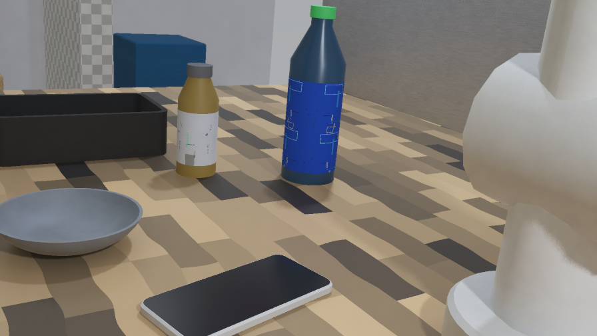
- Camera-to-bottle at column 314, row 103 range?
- 72.1 centimetres.
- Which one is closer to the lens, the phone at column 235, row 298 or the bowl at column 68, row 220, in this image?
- The phone.
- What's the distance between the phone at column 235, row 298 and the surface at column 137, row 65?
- 156.8 centimetres.
